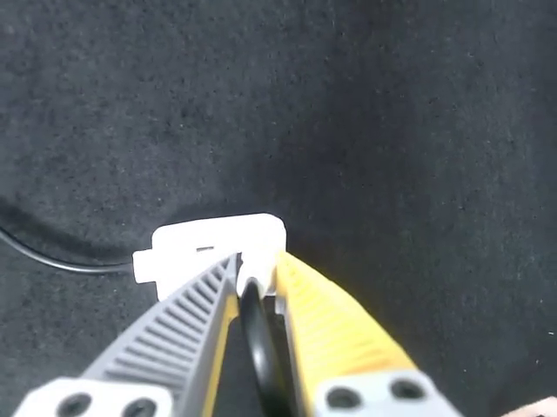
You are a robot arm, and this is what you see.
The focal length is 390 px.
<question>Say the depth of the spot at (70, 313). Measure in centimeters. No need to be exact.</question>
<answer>Roughly 16cm.</answer>
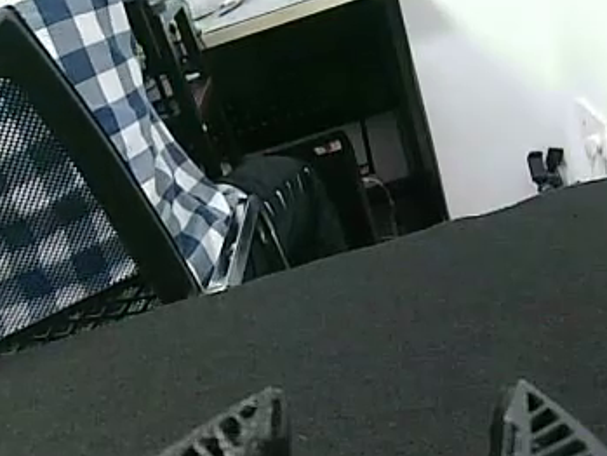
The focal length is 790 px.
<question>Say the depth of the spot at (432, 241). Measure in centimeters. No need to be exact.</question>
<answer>Roughly 41cm.</answer>
